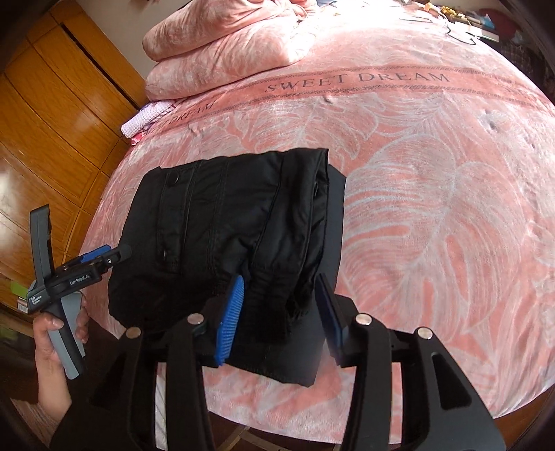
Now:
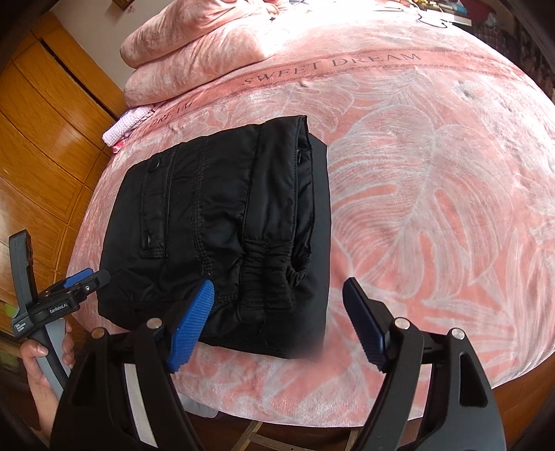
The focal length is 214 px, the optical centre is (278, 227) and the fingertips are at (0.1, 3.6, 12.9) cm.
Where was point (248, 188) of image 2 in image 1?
[266, 220]
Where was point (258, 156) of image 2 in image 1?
[279, 191]
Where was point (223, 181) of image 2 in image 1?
[242, 210]
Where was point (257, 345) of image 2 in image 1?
[257, 368]
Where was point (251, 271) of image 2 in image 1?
[255, 296]
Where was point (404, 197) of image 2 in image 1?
[415, 240]
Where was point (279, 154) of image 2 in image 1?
[297, 190]
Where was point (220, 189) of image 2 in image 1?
[238, 217]
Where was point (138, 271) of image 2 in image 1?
[152, 281]
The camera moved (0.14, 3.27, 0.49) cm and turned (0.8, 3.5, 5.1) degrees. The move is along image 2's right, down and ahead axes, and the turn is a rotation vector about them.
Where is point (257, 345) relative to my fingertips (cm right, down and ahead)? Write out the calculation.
Same point in image 1: (257, 368)
Lens distortion: too large to triangulate
Depth ≈ 14.4 cm
Right of the camera ≈ -1.6 cm
Down from the camera ≈ 9.0 cm
From the fingertips = (right, down, depth) − fingertips = (-1.6, 9.0, 14.4) − (0.1, 3.6, 12.9) = (-1.7, 5.4, 1.5) cm
Would the fingertips close on that exact spot? no
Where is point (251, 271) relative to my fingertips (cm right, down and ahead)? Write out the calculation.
Same point in image 1: (255, 296)
Lens distortion: too large to triangulate
Depth ≈ 13.4 cm
Right of the camera = (x − centre x) × depth / focal length = (251 − 278) × 13.4 / 214 = -1.7 cm
Down from the camera = (y − centre y) × depth / focal length = (271 − 227) × 13.4 / 214 = 2.8 cm
From the fingertips = (right, down, depth) − fingertips = (-1.7, 2.8, 13.4) − (0.1, 3.6, 12.9) = (-1.8, -0.8, 0.5) cm
Would the fingertips close on that exact spot? maybe
